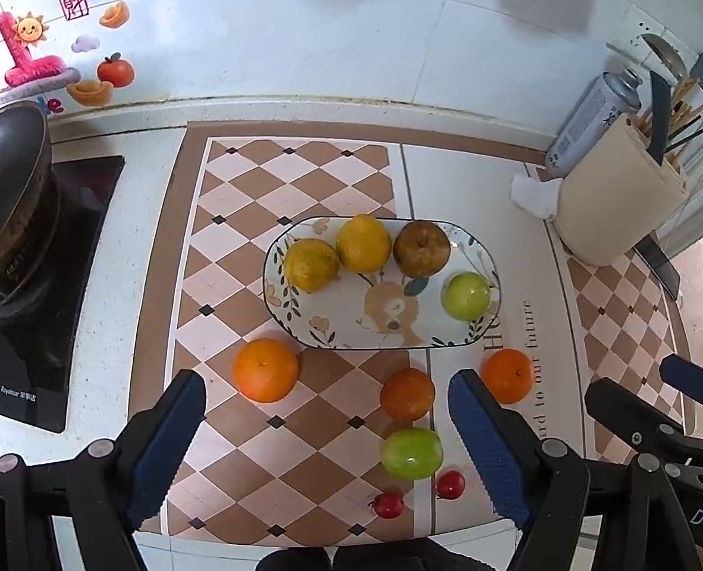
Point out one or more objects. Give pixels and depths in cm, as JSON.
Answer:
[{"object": "oval patterned plate", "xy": [357, 336], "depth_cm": 38.5}, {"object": "green apple", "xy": [467, 295], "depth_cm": 37.1}, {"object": "spray can", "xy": [592, 119], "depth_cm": 42.2}, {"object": "brown apple", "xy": [421, 248], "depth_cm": 38.1}, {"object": "crumpled tissue", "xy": [533, 193], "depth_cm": 51.1}, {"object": "cream knife block", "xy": [620, 208], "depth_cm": 38.4}]

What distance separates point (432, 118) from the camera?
1.695 feet

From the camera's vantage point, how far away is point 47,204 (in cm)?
32.5

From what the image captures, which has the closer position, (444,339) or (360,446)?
(360,446)

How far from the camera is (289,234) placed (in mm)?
408

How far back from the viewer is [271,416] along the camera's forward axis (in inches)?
13.90

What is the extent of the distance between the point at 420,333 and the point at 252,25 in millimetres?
425

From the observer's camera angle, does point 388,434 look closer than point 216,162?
Yes

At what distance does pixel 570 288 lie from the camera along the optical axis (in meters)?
0.468

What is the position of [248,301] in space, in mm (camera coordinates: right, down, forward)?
(-115, 18, 397)

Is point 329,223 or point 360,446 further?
point 329,223

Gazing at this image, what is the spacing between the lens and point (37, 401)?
0.982 ft

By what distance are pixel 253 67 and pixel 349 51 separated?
13.3 cm

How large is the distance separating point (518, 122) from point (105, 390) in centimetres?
71.3

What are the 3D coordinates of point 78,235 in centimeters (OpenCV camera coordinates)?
(-36.6, -6.5, 38.7)

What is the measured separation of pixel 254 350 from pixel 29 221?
29.0 cm

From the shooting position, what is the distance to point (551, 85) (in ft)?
1.464

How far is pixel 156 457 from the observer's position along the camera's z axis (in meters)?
0.076
